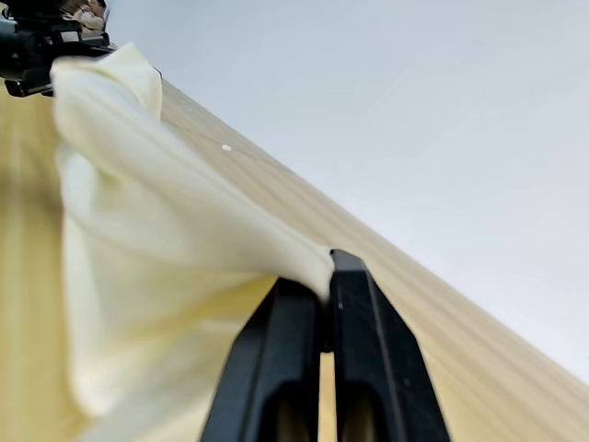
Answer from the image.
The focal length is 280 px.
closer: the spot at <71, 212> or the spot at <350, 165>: The spot at <71, 212>.
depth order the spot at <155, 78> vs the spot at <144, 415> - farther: The spot at <155, 78>.
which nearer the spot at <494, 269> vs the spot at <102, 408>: The spot at <102, 408>.
